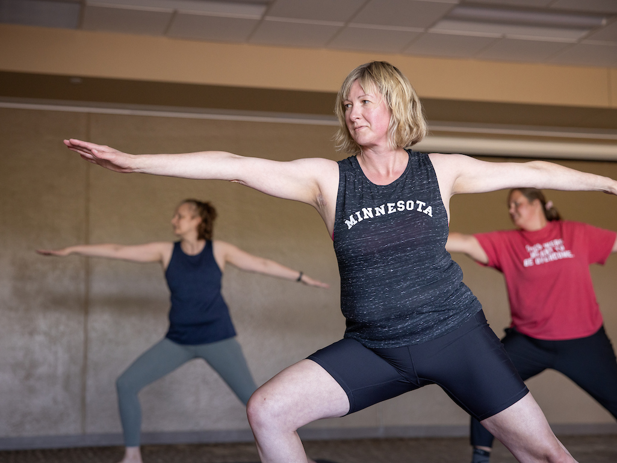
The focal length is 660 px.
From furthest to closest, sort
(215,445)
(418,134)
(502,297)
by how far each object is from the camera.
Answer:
(502,297), (215,445), (418,134)

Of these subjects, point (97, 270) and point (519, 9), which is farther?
point (97, 270)

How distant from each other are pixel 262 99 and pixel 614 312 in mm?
3684

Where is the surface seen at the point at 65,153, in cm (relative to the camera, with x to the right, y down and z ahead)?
(-191, -61, 516)

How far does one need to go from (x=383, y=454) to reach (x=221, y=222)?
7.11 ft

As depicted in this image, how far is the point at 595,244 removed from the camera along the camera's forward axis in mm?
3549

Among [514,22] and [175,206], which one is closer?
[514,22]

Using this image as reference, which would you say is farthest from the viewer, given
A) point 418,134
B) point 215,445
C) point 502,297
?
point 502,297

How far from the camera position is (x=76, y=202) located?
5.11m

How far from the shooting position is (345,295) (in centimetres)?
180

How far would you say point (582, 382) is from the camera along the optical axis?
332 cm

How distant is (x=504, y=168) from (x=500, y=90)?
11.4 ft

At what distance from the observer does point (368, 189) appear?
5.82ft

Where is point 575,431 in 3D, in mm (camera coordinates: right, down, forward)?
(2299, 1729, 5732)

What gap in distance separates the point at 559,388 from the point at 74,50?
4758mm

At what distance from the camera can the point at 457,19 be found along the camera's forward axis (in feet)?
14.4

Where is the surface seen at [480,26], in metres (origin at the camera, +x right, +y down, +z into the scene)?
(1.16, -1.39, 4.50)

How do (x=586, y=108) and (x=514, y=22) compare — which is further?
(x=586, y=108)

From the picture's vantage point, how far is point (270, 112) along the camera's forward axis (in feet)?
17.9

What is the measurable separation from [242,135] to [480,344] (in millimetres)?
4029

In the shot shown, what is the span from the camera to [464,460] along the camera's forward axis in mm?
4346

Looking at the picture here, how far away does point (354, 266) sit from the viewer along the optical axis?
1743mm

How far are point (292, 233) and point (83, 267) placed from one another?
168 cm
